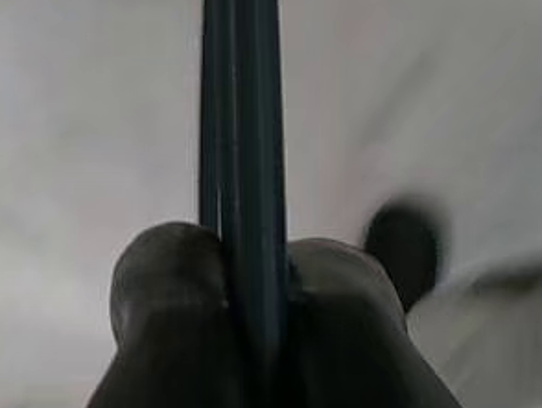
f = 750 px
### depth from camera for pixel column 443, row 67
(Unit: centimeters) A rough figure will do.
Approximately 63 centimeters

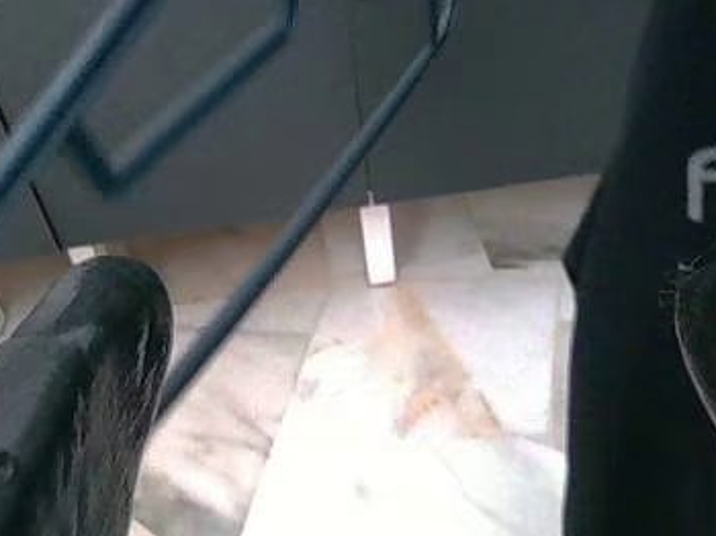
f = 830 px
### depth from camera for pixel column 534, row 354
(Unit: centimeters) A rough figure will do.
Approximately 107 centimeters

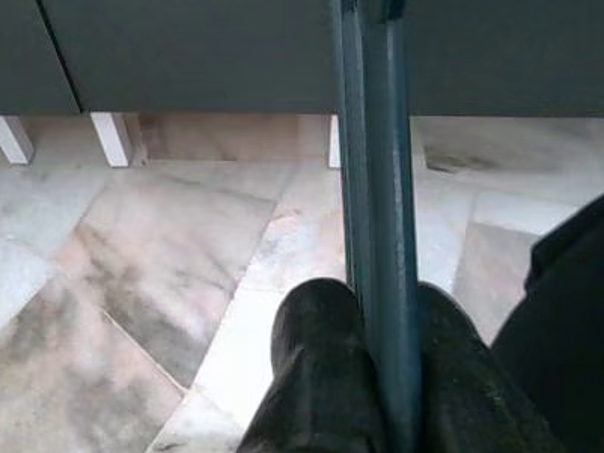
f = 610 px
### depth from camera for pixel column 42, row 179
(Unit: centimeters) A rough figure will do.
Approximately 109 centimeters

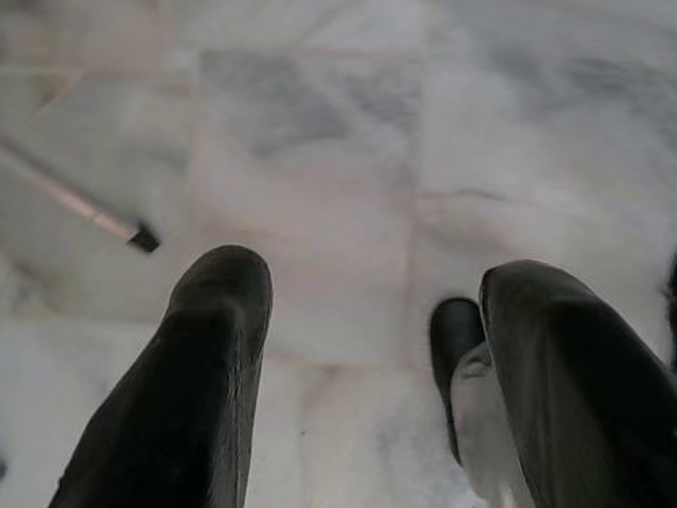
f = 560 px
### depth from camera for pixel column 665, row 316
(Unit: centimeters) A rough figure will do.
Approximately 60 centimeters

